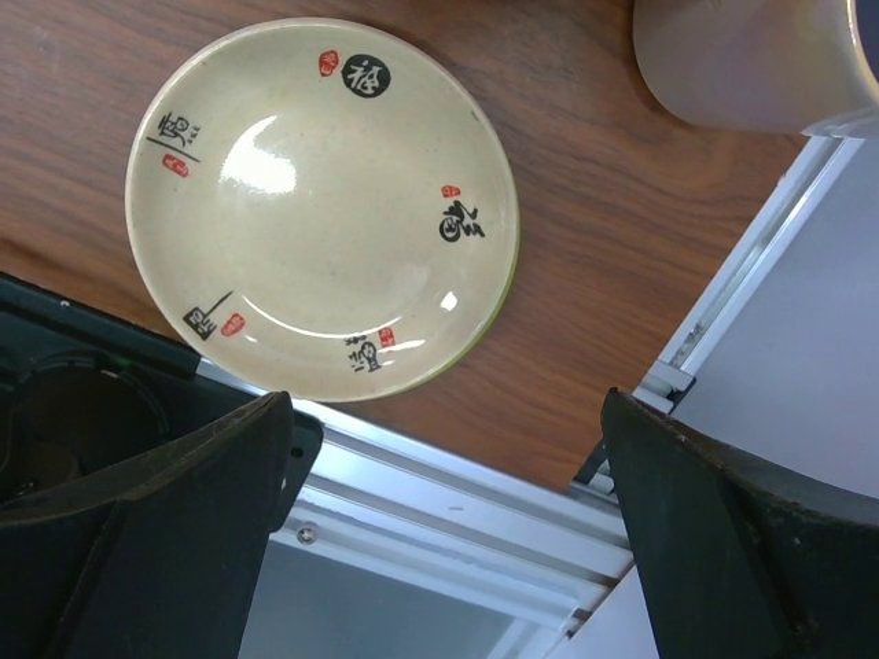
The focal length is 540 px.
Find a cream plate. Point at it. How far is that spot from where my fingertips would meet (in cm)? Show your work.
Where the fingertips would meet: at (445, 403), depth ≈ 14.9 cm
Cream plate: at (322, 209), depth ≈ 22.4 cm
Ahead = object depth − fingertip depth = 22.4 − 14.9 = 7.5 cm
Right of the fingertips ≈ -5.2 cm
Down from the fingertips ≈ -7.1 cm
Distance = √(ahead² + right² + down²) = √(7.5² + (-5.2)² + (-7.1)²) = 11.6 cm
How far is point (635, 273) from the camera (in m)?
0.258
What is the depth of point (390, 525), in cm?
29.8
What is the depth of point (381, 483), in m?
0.287
